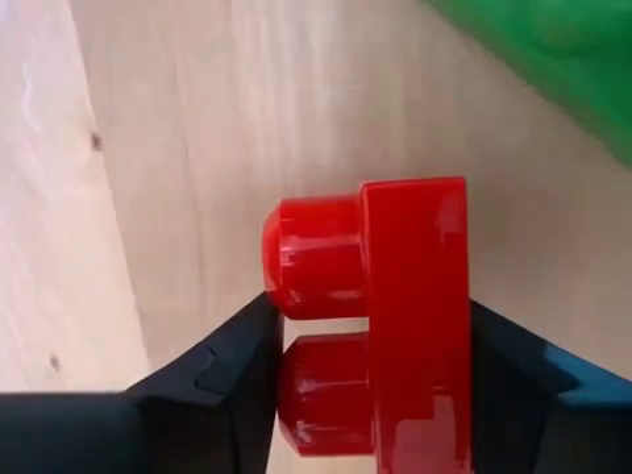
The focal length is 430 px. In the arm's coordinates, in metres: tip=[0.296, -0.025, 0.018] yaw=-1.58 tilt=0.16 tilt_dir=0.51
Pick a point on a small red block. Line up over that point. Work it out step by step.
Small red block: at (402, 323)
Where the gripper would land: (358, 315)
Gap right in the image ≈ 0.008 m
Gap up in the image ≈ 0.010 m
Image right, in the arm's axes = (cos(yaw), sin(yaw)) = (cos(-1.58), sin(-1.58)) = (-0.009, -1.000)
Image up, in the arm's axes = (-sin(yaw), cos(yaw)) = (1.000, -0.009)
Move = gap right · image right + gap up · image up = 0.008 · (-0.009, -1.000) + 0.010 · (1.000, -0.009) = (0.010, -0.008) m
Target = tip + move = (0.296, -0.025) + (0.010, -0.008) = (0.306, -0.033) m
Length of the move = √(0.010² + (-0.008)²) = 0.013 m
Lined up before the move (within 0.02 m)? 0.013 < 0.02, so yes
